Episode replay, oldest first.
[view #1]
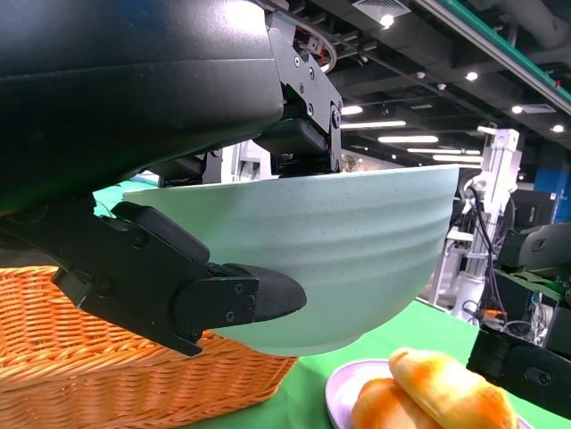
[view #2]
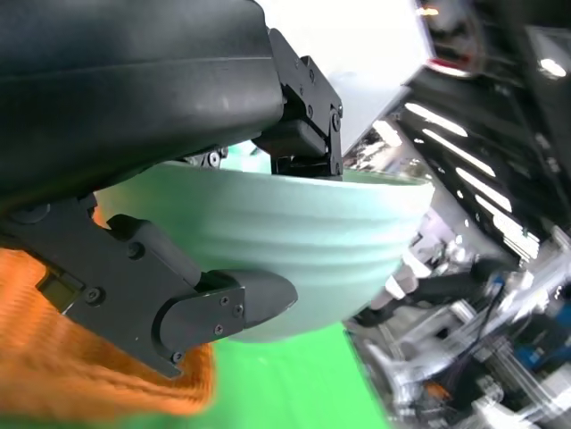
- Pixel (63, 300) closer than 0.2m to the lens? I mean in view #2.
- Yes.
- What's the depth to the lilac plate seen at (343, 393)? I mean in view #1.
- Estimated at 0.352m.
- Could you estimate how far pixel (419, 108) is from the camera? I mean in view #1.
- I'd estimate 5.817m.
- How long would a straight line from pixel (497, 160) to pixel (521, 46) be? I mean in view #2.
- 2.307m
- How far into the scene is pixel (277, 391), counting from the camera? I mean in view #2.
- Pixel (277, 391) sits about 0.457m away.
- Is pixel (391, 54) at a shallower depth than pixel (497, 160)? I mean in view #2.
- Yes.
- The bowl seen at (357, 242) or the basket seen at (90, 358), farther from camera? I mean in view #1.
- The more distant is the basket.
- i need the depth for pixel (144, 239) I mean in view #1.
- The camera is 0.101m from pixel (144, 239).
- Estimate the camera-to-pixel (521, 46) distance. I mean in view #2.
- About 3.535m from the camera.
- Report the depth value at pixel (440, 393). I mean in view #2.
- It's 2.481m away.
